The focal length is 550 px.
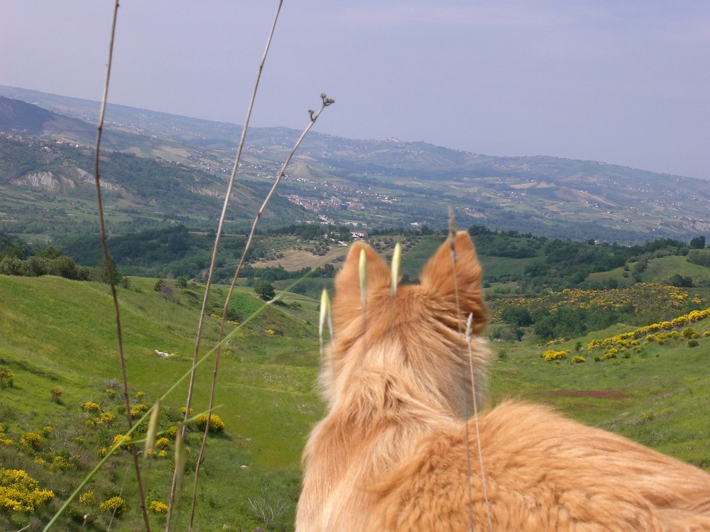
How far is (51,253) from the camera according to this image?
1468 inches

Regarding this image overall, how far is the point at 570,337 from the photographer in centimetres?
5028

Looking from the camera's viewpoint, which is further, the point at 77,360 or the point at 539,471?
the point at 77,360

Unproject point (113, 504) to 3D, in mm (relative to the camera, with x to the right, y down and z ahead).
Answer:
(-3238, 3209, 7387)

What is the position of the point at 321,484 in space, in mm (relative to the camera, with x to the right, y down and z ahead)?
(-99, 659, 1655)

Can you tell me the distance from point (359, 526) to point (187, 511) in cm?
875

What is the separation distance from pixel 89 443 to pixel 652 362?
24.2m

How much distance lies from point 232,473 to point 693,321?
93.3 feet

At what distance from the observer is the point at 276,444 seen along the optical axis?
48.4 feet

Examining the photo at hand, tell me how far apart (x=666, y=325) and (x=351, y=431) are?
33812 mm

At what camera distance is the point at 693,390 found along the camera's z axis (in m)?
17.3

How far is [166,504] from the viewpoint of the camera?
339 inches

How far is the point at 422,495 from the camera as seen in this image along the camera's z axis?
51.8 inches

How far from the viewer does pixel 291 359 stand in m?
31.6

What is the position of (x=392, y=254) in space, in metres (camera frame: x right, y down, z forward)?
(0.10, -0.03, 1.39)

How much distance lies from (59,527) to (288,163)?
22.6 feet

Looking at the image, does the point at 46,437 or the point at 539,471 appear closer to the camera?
the point at 539,471

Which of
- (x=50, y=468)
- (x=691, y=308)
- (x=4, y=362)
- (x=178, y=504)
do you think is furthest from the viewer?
(x=691, y=308)

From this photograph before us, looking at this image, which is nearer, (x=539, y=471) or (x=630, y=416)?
(x=539, y=471)

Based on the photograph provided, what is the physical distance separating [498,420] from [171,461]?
1029 cm

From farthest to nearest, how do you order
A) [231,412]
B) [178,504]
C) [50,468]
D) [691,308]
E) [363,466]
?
[691,308]
[231,412]
[50,468]
[363,466]
[178,504]

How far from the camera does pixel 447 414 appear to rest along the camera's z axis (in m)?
1.75

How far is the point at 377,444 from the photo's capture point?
1616 millimetres
